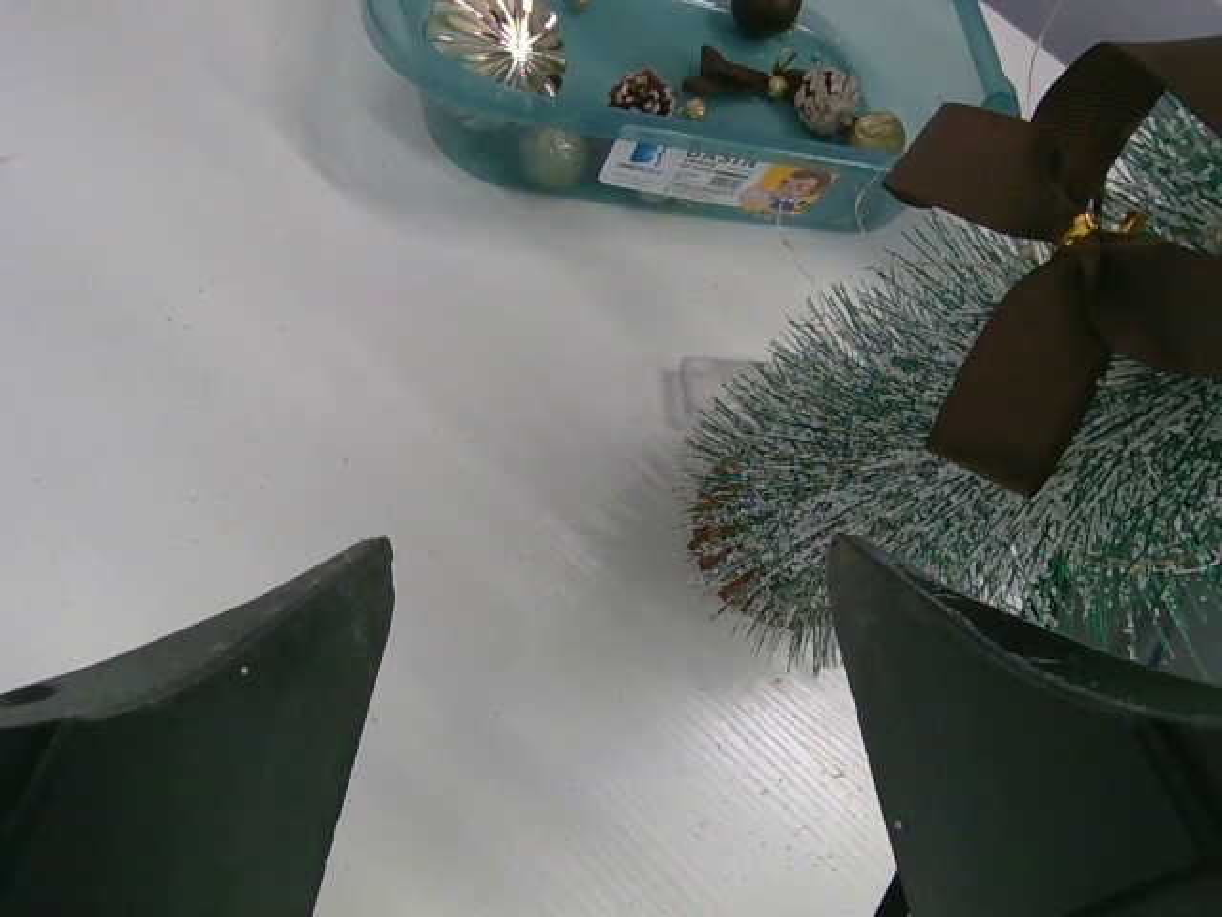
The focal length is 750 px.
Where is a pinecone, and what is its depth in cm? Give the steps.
Location: (642, 90)
Edges: (615, 84), (673, 95)
Apparent size = √((673 − 615)² + (95 − 84)²) = 59 px
Actual size ≈ 3.5 cm
Distance from the camera = focal length × actual size ÷ apparent size = 750 × 3.5 ÷ 59 = 44.5 cm
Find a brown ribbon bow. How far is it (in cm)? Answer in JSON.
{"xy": [1131, 295], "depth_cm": 12.0}
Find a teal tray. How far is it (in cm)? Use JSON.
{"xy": [919, 56], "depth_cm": 50.0}
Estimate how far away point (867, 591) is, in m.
0.126
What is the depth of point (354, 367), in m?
0.355
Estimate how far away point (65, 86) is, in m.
0.373
